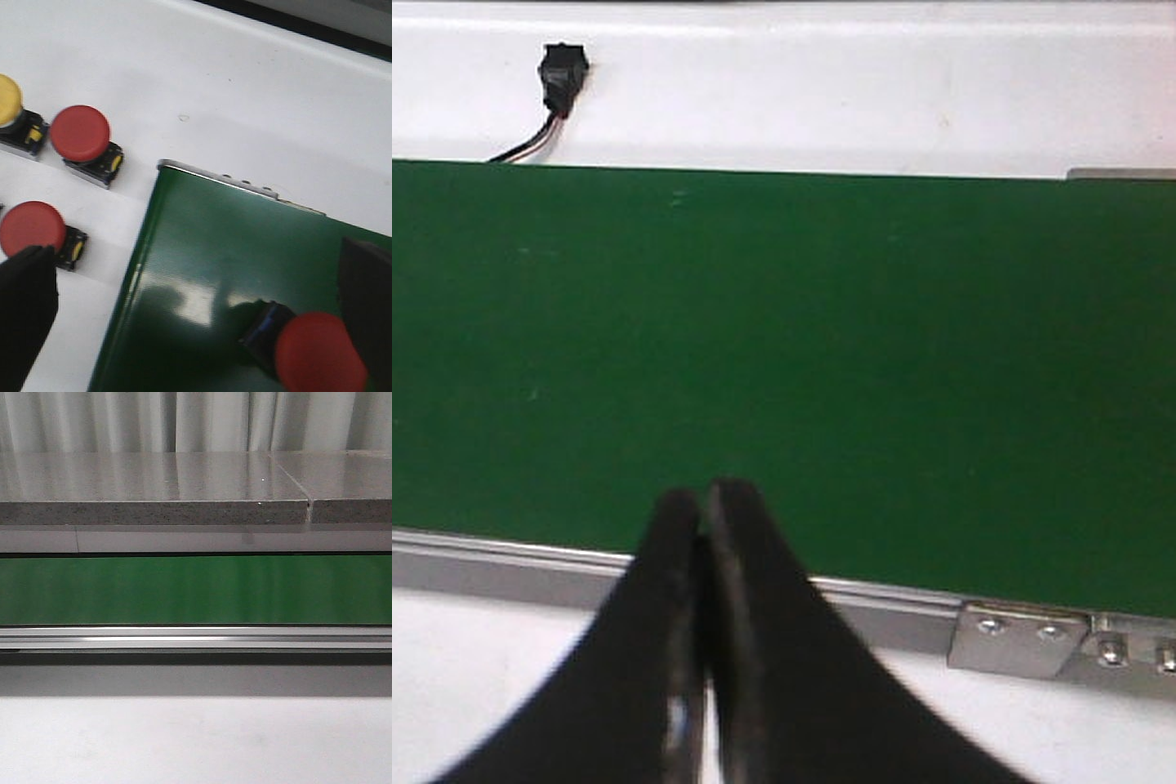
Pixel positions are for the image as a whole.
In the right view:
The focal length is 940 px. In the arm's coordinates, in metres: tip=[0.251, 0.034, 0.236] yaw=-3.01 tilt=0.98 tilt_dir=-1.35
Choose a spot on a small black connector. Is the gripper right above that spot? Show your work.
Small black connector: pixel (561, 70)
Where the gripper would land: (805, 775)
Error right in the picture ≈ -0.102 m
Error up in the picture ≈ 0.331 m
Picture right, in the arm's axes = (cos(yaw), sin(yaw)) = (cos(-3.01), sin(-3.01)) = (-0.991, -0.131)
Picture up, in the arm's axes = (-sin(yaw), cos(yaw)) = (0.131, -0.991)
Move = error right * picture right + error up * picture up = -0.102 * (-0.991, -0.131) + 0.331 * (0.131, -0.991) = (0.144, -0.315) m
Goal = tip + move = (0.251, 0.034) + (0.144, -0.315) = (0.395, -0.281) m
Length of the move = sqrt(0.144^2 + (-0.315)^2) = 0.346 m
Lined up (within 0.02 m)? 0.346 >= 0.02, so no
